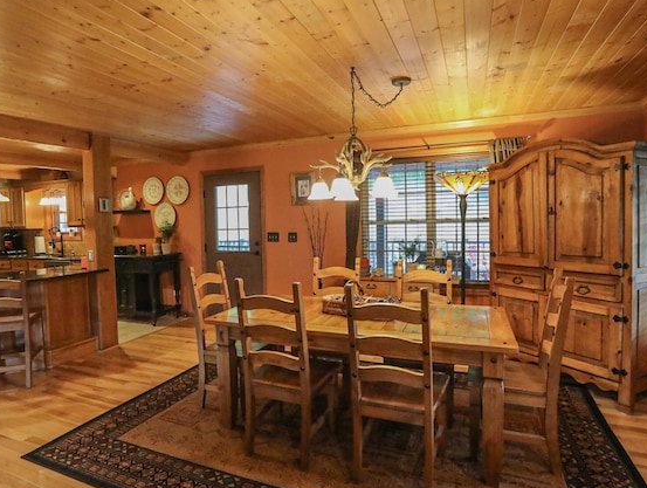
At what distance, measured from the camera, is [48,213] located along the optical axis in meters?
7.10

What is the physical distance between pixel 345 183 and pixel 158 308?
163 inches

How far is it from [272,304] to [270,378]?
0.54 meters

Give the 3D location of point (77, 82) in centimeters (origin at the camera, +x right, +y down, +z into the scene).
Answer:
(-172, -113, 283)

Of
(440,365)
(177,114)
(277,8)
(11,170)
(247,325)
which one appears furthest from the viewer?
(11,170)

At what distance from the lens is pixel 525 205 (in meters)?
3.61

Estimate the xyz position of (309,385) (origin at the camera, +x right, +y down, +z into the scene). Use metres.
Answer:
(-0.08, 0.78, 2.30)

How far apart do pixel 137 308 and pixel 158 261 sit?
787 mm

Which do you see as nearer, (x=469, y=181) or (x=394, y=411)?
(x=394, y=411)

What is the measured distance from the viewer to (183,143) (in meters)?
5.21

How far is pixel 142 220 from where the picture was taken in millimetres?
6288

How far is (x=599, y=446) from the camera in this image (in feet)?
8.27

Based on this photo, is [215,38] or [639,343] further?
[639,343]

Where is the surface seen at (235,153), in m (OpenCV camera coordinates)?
(-1.18, -1.21, 5.53)

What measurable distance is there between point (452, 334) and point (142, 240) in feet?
17.6

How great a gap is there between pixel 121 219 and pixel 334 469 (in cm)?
552

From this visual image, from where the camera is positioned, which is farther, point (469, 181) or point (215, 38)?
point (469, 181)

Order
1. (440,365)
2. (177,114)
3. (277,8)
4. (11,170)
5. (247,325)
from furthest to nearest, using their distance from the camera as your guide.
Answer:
(11,170) → (177,114) → (440,365) → (247,325) → (277,8)

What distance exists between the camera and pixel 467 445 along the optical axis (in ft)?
8.33

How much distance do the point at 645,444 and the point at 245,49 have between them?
332 centimetres

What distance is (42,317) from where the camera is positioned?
12.6 ft

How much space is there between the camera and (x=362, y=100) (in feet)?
11.5

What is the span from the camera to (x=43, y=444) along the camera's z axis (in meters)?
2.51
